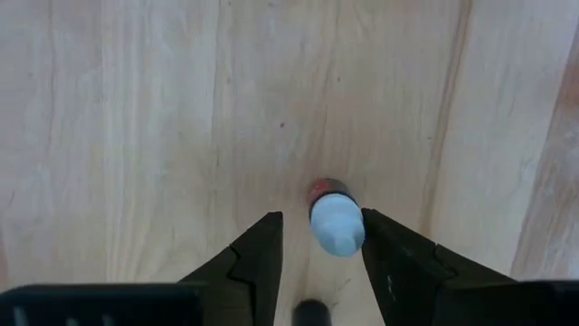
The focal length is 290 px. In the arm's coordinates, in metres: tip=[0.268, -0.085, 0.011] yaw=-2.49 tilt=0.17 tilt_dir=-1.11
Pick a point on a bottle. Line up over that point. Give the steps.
Bottle: pixel (336, 220)
Where the gripper would land: (319, 217)
Gap right in the picture ≈ 0.003 m
Gap up in the picture ≈ 0.006 m
Picture right, in the arm's axes = (cos(yaw), sin(yaw)) = (cos(-2.49), sin(-2.49)) = (-0.795, -0.606)
Picture up, in the arm's axes = (-sin(yaw), cos(yaw)) = (0.606, -0.795)
Move = gap right × picture right + gap up × picture up = 0.003 × (-0.795, -0.606) + 0.006 × (0.606, -0.795) = (0.001, -0.007) m
Target = tip + move = (0.268, -0.085) + (0.001, -0.007) = (0.269, -0.092) m
Distance to move = √(0.001² + (-0.007)²) = 0.007 m
Lined up already (within 0.02 m)? 0.007 < 0.02, so yes
